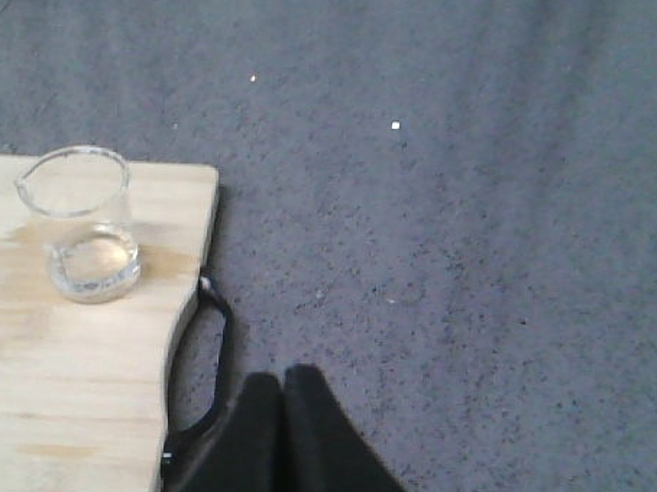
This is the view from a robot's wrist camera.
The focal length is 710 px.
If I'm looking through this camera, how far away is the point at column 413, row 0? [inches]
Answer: 25.2in.
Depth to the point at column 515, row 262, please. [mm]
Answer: 404mm.
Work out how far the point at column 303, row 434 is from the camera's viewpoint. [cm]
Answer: 9.1cm.
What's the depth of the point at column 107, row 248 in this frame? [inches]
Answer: 14.3in.
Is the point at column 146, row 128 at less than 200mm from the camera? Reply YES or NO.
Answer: NO.
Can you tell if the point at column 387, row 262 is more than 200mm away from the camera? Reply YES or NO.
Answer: YES.
